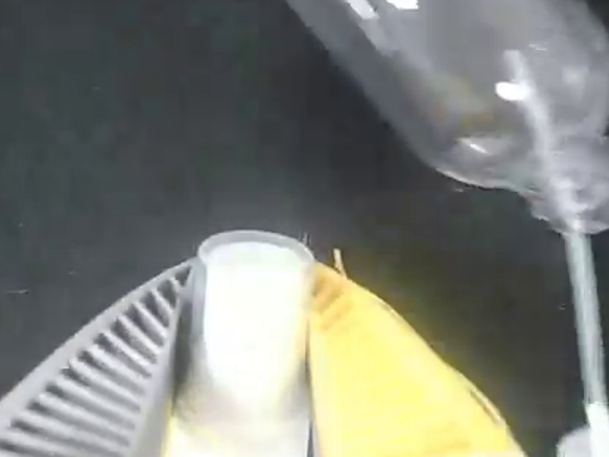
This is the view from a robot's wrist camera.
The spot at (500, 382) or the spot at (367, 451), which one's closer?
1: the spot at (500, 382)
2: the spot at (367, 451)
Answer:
2
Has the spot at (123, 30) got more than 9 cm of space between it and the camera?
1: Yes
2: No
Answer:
1
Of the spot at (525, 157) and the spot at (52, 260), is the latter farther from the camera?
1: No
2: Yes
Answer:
2
